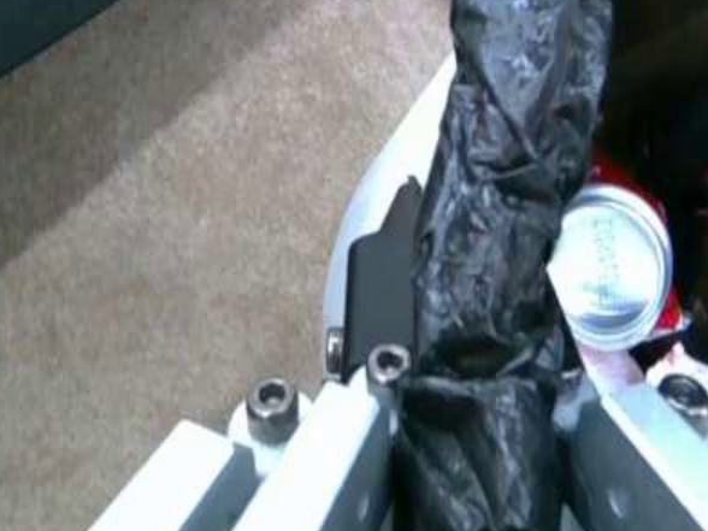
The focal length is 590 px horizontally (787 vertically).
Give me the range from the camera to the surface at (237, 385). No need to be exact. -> approx. 51 cm
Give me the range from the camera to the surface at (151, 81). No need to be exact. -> approx. 57 cm
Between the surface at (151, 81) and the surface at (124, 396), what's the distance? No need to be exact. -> approx. 23 cm
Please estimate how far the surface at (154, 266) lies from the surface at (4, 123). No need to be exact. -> approx. 16 cm
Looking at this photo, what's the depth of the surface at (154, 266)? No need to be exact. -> approx. 51 cm
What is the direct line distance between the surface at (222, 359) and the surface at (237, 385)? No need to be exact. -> approx. 2 cm
